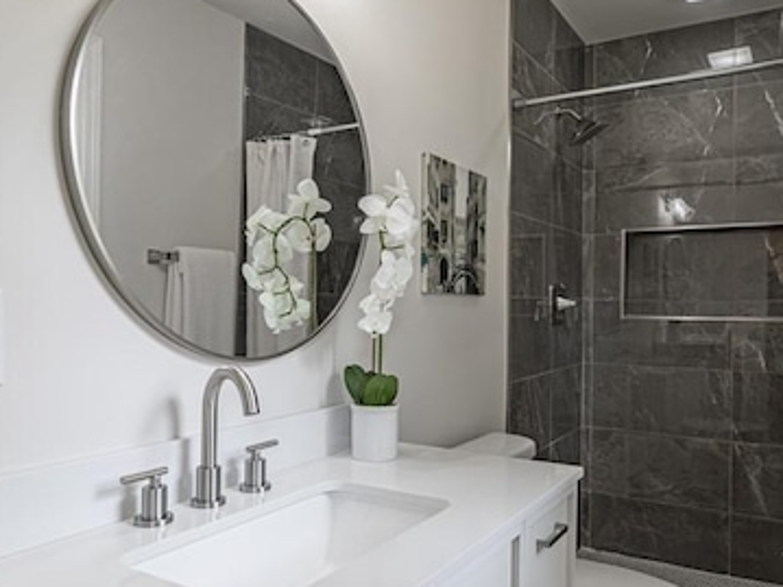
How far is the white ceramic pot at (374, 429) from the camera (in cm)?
145.9
